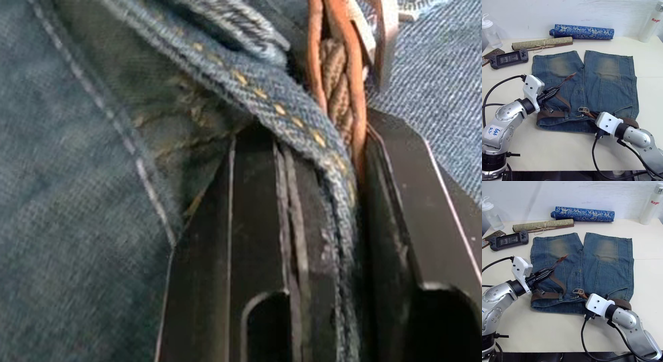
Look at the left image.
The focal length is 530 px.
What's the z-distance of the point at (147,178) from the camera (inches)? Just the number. 3.5
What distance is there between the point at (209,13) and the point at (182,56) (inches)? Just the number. 0.3
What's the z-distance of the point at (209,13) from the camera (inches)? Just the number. 3.2
